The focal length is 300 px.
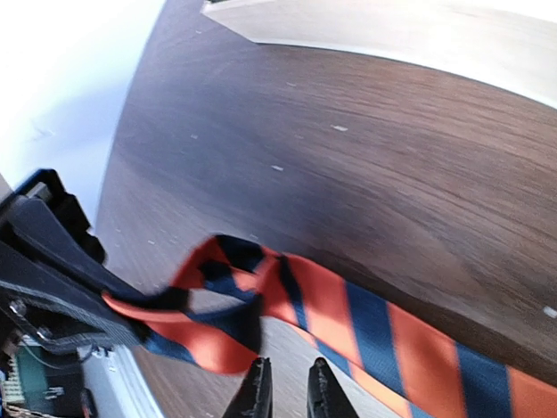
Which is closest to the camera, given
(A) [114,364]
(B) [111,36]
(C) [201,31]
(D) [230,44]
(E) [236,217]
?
(E) [236,217]

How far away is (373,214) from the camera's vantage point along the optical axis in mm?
134

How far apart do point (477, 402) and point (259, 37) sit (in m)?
0.25

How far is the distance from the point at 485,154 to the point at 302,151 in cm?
9.9

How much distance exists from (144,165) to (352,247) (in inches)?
12.09

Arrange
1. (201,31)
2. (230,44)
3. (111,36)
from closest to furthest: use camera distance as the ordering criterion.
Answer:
(230,44)
(201,31)
(111,36)

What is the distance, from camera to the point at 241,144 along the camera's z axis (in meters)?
0.21

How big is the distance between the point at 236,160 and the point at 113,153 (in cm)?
40.8

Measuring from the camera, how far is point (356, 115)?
14.6 cm

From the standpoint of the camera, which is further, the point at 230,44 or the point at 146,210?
the point at 146,210

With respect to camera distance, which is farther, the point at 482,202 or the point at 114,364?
the point at 114,364

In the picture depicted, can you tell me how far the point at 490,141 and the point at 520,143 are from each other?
13 mm

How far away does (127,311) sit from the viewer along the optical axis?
0.09 meters

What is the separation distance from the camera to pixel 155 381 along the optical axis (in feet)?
0.91

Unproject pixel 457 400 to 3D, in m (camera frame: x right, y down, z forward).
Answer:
(0.066, 0.071, 0.082)

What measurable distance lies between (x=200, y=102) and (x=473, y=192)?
24.7 cm

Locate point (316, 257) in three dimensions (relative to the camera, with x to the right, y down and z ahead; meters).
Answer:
(0.020, 0.025, 0.153)

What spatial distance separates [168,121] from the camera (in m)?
0.32

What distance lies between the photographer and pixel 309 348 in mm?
148

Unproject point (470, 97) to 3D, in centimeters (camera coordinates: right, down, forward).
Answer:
(8.2, -4.8, 10.5)

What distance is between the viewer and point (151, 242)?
310mm

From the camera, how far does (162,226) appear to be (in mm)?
290

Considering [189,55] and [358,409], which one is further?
[189,55]
